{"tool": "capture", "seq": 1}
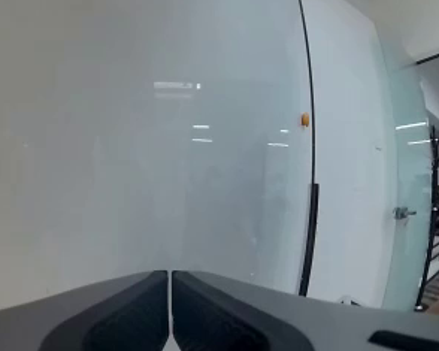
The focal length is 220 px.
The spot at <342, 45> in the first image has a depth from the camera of 1.28 meters.
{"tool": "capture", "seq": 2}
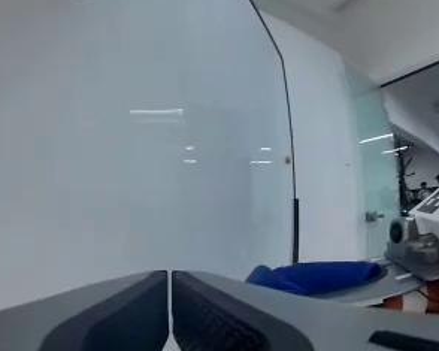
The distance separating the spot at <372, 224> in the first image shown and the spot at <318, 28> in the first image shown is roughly 1.21 meters.
